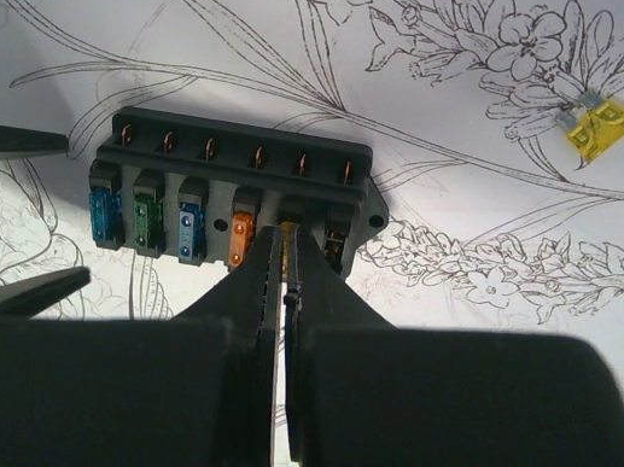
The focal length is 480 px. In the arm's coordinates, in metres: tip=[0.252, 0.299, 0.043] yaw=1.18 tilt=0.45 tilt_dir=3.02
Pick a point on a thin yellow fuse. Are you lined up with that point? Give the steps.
Thin yellow fuse: pixel (606, 122)
Spot straight below the gripper: (278, 217)
Error right in the picture ≈ 0.104 m
Error up in the picture ≈ 0.032 m
Picture right, in the arm's axes = (cos(yaw), sin(yaw)) = (cos(1.18), sin(1.18)) = (0.381, 0.925)
Picture up, in the arm's axes = (-sin(yaw), cos(yaw)) = (-0.925, 0.381)
Move = error right × picture right + error up × picture up = 0.104 × (0.381, 0.925) + 0.032 × (-0.925, 0.381) = (0.010, 0.108) m
Target = tip + move = (0.252, 0.299) + (0.010, 0.108) = (0.262, 0.407) m
Distance to move = √(0.010² + 0.108²) = 0.108 m
Lined up (within 0.02 m)? 0.108 ≥ 0.02, so no
